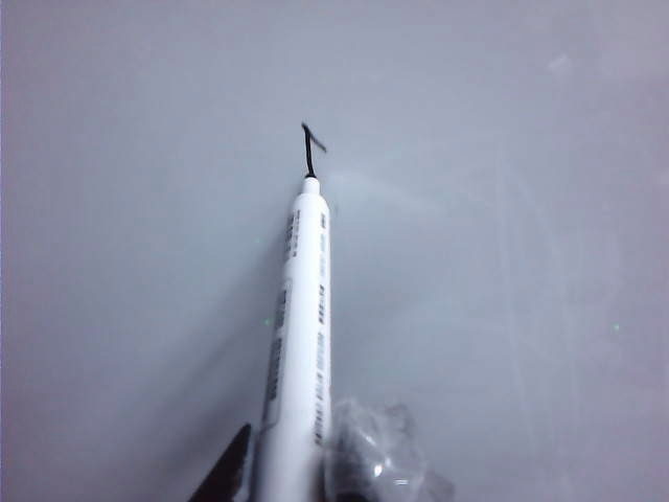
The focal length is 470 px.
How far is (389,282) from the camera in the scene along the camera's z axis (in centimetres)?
19.0

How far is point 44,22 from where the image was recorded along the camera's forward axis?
7.72 inches

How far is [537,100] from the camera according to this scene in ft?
0.514

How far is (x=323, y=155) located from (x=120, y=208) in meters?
0.098

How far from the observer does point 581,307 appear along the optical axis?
172 millimetres

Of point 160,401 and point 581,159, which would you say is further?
point 160,401

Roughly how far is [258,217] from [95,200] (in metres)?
0.079

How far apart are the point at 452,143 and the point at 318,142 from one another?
50 millimetres

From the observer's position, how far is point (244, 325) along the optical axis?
0.688 ft

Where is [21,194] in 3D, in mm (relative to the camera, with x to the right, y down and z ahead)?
(-148, -26, 221)

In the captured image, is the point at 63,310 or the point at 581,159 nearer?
the point at 581,159

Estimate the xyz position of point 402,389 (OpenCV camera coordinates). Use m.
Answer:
(0.027, 0.060, 0.203)

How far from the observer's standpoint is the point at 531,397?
0.189 m

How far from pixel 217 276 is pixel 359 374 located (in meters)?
0.075

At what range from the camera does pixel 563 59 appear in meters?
0.154

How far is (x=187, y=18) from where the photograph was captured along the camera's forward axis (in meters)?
0.179

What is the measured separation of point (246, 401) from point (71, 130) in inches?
5.61

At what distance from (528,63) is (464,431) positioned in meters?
0.145

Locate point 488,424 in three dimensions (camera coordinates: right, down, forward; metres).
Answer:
(0.061, 0.072, 0.198)

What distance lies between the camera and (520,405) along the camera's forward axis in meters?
0.191
